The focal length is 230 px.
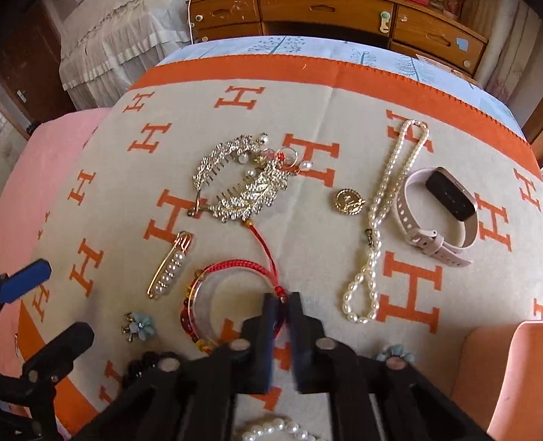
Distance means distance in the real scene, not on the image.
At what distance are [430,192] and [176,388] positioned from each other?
0.631 ft

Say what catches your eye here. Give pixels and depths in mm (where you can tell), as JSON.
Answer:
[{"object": "orange box", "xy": [517, 370]}, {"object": "pearl necklace", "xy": [388, 192]}, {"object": "pearl safety pin", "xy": [170, 265], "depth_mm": 145}, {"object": "pearl bracelet", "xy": [279, 438]}, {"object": "clear bangle", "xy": [205, 304]}, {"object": "red cord bracelet", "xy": [238, 268]}]

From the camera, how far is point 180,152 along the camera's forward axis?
0.191 metres

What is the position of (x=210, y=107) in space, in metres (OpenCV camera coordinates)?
(-0.065, -0.121, 0.215)

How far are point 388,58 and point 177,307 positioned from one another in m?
0.399

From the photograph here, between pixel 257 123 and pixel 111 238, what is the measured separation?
16.4 centimetres

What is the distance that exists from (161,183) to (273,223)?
106mm

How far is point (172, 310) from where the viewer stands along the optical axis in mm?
132

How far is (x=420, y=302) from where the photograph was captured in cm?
11.2

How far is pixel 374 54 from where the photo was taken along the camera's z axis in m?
0.252

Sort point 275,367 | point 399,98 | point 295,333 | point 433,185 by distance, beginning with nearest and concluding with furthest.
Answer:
point 295,333 < point 275,367 < point 433,185 < point 399,98

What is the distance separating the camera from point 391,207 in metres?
0.142

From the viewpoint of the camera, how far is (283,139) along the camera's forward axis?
7.05 inches

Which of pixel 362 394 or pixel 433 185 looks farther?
pixel 433 185

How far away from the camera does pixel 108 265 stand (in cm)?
15.3

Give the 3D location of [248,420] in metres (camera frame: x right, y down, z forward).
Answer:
(-0.015, 0.117, 0.095)

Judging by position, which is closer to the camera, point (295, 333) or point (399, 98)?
point (295, 333)

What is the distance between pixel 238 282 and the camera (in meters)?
0.134
